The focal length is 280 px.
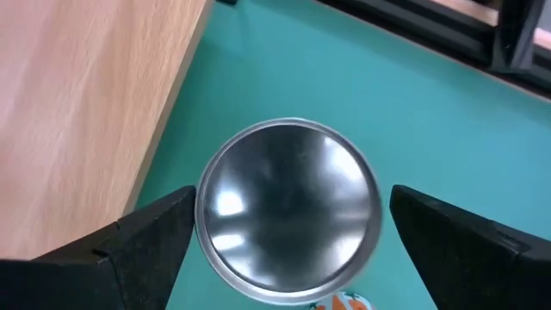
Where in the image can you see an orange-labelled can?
(342, 303)

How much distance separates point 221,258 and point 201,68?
0.145 meters

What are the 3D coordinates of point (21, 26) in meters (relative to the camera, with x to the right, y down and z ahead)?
(-0.144, -0.073, 0.159)

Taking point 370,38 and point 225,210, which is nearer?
point 225,210

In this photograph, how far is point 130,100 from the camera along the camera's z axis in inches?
6.18

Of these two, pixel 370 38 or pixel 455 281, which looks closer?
pixel 455 281

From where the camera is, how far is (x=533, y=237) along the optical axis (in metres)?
0.067

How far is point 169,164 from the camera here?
7.92 inches

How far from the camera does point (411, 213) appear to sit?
0.094 m

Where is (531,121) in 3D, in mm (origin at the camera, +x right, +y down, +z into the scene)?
(181, -22, 195)

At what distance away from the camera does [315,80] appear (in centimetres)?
19.9

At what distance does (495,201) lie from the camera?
0.640 ft

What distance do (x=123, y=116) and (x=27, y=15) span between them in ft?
0.264

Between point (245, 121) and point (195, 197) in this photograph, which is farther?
point (245, 121)

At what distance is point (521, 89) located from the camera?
196mm

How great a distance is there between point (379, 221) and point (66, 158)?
0.167 m

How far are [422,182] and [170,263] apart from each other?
17.6 centimetres

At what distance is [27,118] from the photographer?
158 millimetres
